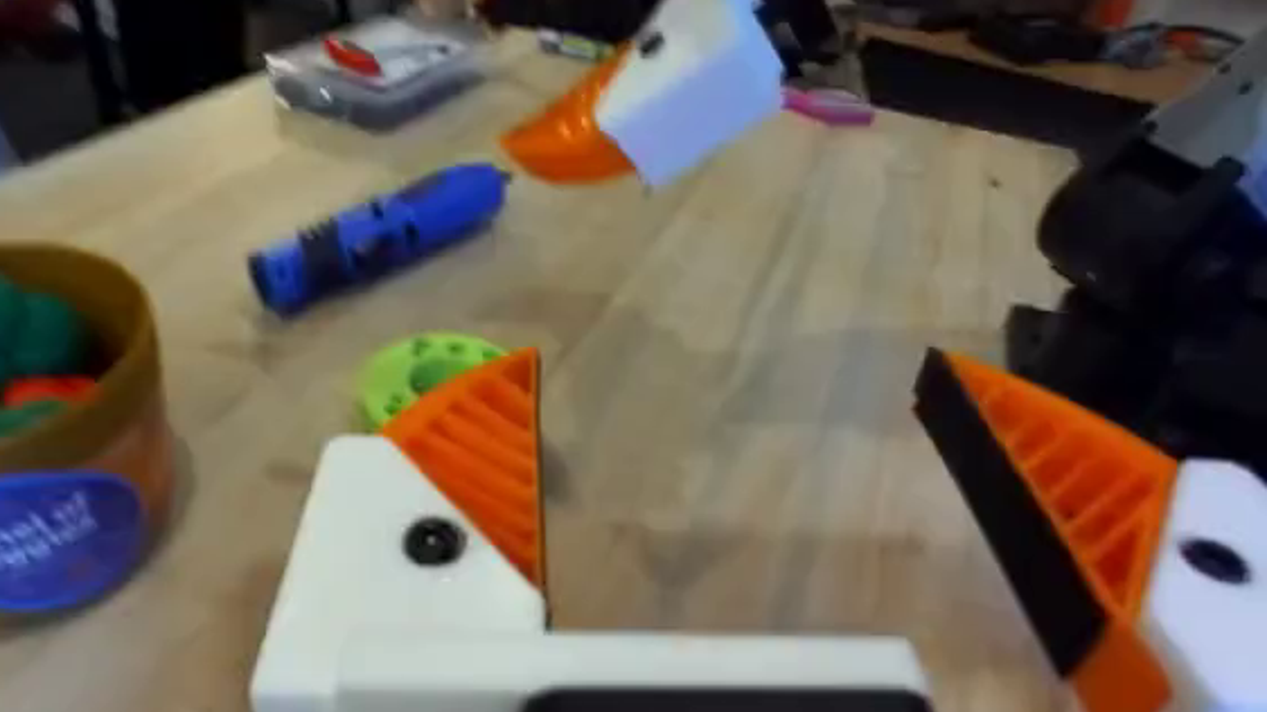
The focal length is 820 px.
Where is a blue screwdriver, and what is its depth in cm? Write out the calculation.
Location: (413, 221)
Endpoints: (368, 200), (397, 266)
Size in pixels = sqrt((397 - 368)^2 + (266 - 200)^2) = 72 px
Actual size ≈ 4.6 cm
Depth = focal length * actual size / size in pixels = 820 * 4.6 / 72 = 52.4 cm
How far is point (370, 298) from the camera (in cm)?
52.3
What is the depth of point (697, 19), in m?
0.254
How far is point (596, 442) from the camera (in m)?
0.429
